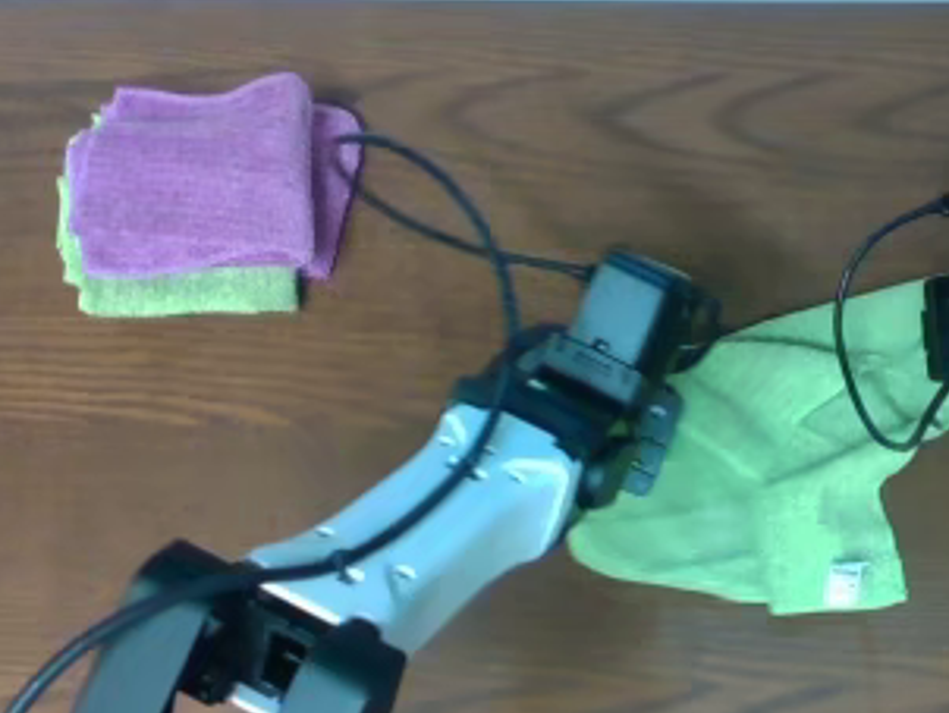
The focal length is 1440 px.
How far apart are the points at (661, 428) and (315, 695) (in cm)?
40.3
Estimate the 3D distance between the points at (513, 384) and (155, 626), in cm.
23.3
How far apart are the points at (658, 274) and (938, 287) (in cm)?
25.7
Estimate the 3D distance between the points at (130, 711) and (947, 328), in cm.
57.0
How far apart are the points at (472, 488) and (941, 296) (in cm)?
41.1
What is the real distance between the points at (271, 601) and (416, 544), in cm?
6.8
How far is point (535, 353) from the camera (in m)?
0.821
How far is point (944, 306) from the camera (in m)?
0.886
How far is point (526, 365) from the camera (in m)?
0.822
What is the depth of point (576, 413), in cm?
65.5
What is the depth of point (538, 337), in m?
0.819
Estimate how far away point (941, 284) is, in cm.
88.5
